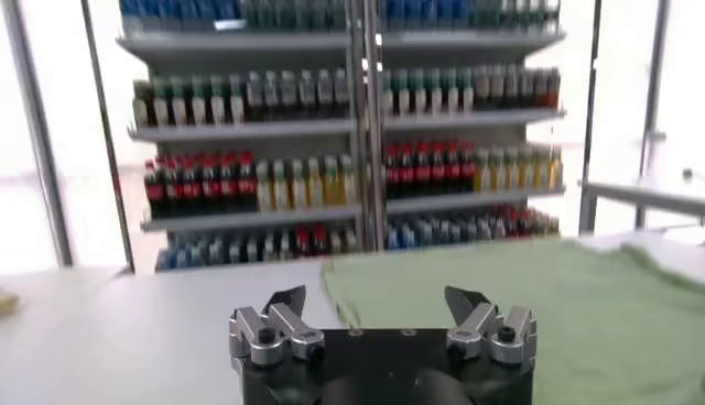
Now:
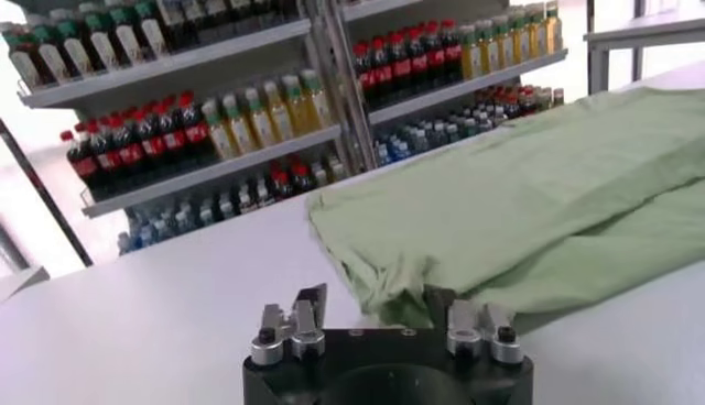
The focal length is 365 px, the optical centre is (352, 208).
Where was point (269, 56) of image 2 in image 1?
[319, 138]
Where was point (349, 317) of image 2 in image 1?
hidden
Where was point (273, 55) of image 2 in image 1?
[323, 138]
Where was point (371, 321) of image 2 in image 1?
hidden
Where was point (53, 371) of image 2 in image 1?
[147, 322]
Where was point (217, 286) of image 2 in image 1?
[250, 299]
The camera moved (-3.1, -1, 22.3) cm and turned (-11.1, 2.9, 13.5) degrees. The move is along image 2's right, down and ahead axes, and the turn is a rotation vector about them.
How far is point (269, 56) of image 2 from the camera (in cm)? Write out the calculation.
Match in image 1: (319, 138)
Lens distortion: small
Corrected for the turn = (319, 138) rotated by (11.1, -2.9, -13.5) degrees = (273, 74)
Shift in y = 74 - 56 = 18 px
Pixels from centre = 74 - 208 = -134 px
Depth = (focal length × move down - pixels from centre × move ahead) / shift = (365 × (-1) - (-134) × 22.3) / 18 = (-365 - (-2988.2)) / 18 = 2623.2 / 18 = 145.7 cm
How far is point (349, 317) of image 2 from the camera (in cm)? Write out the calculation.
Match in image 1: hidden, so can't triangulate
Depth by eye ≈ 27.7 cm
